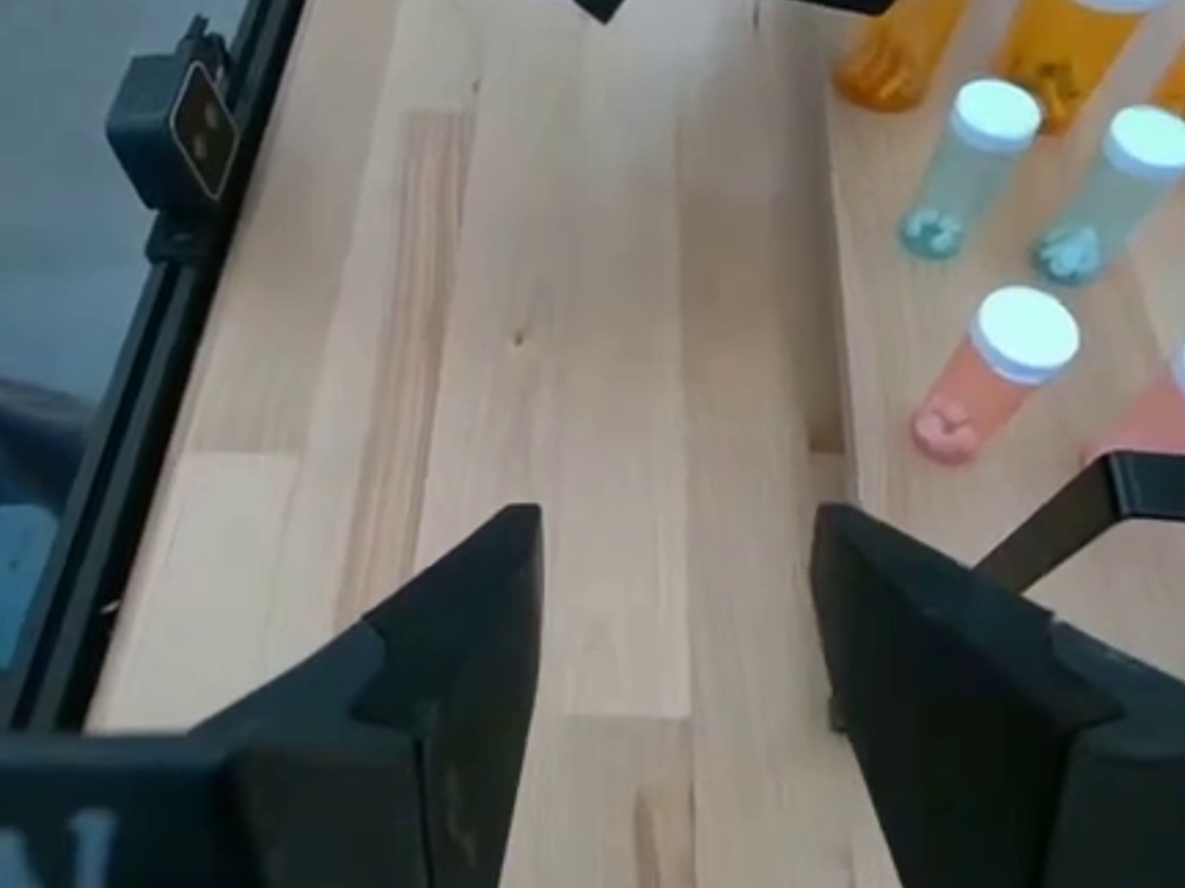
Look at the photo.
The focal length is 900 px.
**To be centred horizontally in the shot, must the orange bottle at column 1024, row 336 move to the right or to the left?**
left

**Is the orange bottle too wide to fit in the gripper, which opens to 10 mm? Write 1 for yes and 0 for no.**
1

